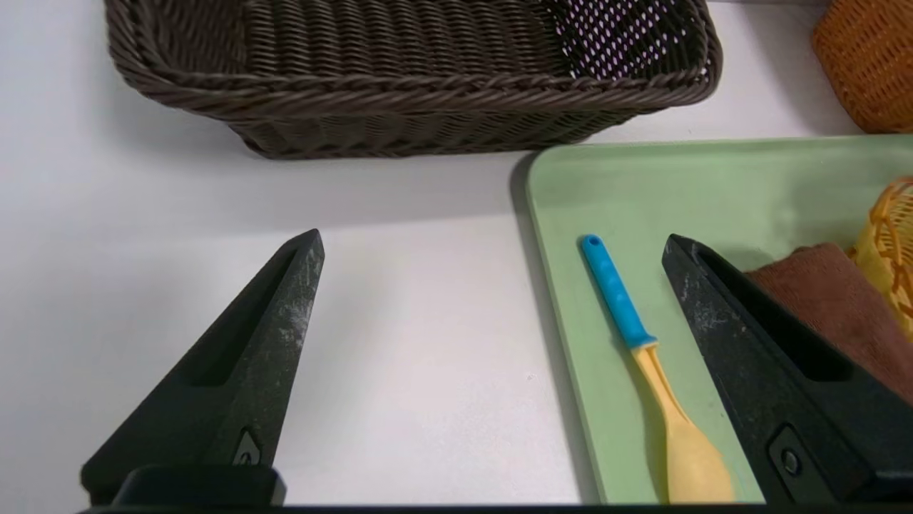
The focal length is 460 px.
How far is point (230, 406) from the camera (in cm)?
6.9
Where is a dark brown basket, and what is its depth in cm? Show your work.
Position in the image: (399, 93)
Endpoints: (123, 79), (720, 79)
Size in the image = 720 - 123 = 597 px
Actual size: about 28.4 cm
Depth = focal length * actual size / size in the image = 460 * 28.4 / 597 = 21.9 cm
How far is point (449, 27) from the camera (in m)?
0.347
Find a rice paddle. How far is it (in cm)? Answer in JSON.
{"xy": [641, 358], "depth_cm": 26.9}
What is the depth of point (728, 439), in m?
0.269
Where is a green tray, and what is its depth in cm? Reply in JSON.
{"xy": [685, 178], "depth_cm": 34.2}
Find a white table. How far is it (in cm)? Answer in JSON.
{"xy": [399, 358], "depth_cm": 25.8}
